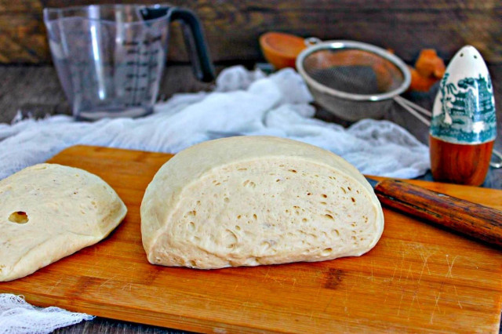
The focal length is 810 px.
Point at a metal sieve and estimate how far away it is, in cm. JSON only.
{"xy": [353, 78], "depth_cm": 85.7}
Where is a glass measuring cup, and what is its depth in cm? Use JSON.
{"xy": [118, 55], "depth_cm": 75.5}
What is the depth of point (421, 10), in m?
0.906
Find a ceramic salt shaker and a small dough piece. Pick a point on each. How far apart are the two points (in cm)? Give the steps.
Ceramic salt shaker: at (463, 121), depth ≈ 64.8 cm
Small dough piece: at (256, 205), depth ≈ 56.5 cm
Gap in the image plane ≈ 17.9 cm
Depth gap = 64.8 - 56.5 = 8.3 cm
Distance = √(gap in the image plane² + depth gap²) = √(17.9² + 8.3²) = 19.7 cm
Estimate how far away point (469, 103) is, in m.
0.644
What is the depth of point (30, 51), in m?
0.948
